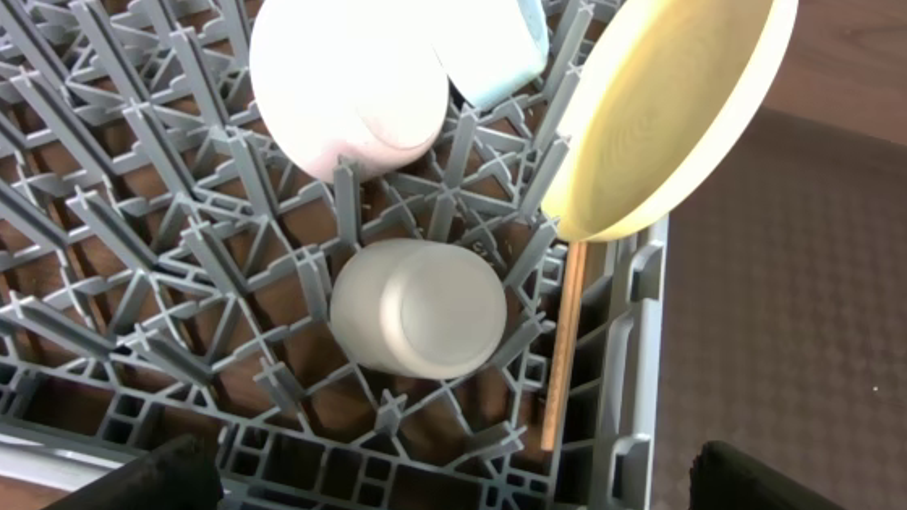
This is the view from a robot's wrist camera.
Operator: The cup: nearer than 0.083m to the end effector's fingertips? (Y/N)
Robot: N
